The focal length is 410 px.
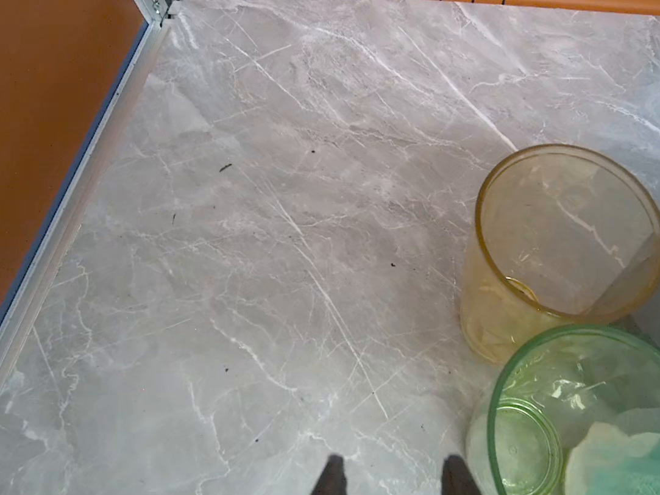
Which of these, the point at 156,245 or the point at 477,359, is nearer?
the point at 477,359

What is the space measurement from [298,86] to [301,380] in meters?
0.26

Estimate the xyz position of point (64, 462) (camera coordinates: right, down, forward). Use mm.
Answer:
(-170, 133, 303)

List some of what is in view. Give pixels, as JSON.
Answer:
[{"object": "yellow glass", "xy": [565, 242]}, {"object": "green glass", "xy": [609, 458]}]

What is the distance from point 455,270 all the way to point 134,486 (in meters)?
0.26

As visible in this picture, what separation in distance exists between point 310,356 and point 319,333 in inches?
0.66

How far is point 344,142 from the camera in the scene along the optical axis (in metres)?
0.38

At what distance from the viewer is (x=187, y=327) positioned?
328mm

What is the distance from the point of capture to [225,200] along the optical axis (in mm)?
370

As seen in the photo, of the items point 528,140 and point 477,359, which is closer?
point 477,359

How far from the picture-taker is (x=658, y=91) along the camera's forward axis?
35.0 centimetres

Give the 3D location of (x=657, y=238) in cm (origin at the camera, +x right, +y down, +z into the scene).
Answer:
(14.3, -0.4, 15.8)

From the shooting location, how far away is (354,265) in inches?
12.85

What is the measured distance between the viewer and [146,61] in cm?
45.8

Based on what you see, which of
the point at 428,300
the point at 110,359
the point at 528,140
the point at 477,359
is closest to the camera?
the point at 477,359

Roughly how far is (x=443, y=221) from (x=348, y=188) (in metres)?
0.09

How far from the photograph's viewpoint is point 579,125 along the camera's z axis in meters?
0.35

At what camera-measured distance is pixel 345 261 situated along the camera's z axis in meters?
0.33
